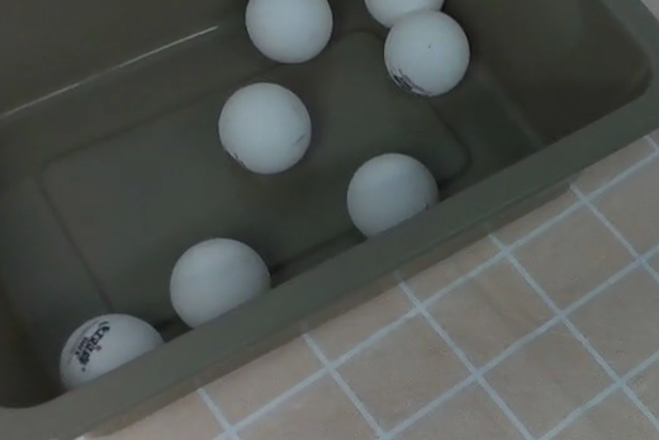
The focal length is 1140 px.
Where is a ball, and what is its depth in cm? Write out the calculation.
Location: (262, 113)
Opposite edges: (233, 95), (297, 160)
Size in pixels = √((297 - 233)² + (160 - 95)²) = 91 px
Actual size ≈ 3.9 cm
Distance from the camera = focal length · actual size / size in pixels = 1140 · 3.9 / 91 = 48.9 cm
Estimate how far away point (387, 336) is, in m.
0.488
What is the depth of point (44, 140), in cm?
51.9
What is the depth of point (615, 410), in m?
0.480
